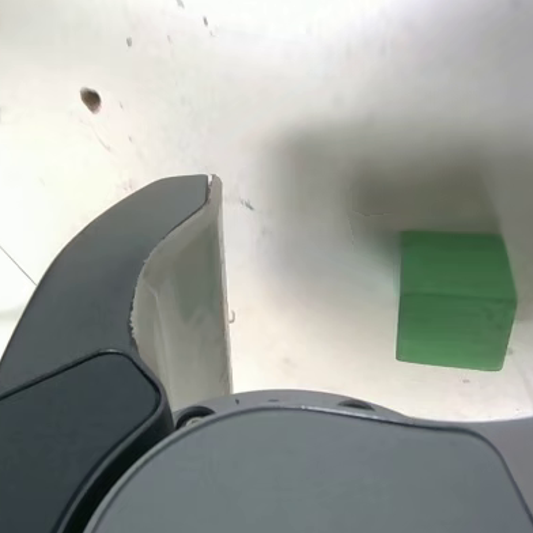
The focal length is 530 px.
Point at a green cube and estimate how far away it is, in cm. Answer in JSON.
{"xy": [458, 299], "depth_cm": 19.1}
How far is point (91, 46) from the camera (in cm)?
21.9
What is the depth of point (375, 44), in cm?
18.7
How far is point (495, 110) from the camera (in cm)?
18.8
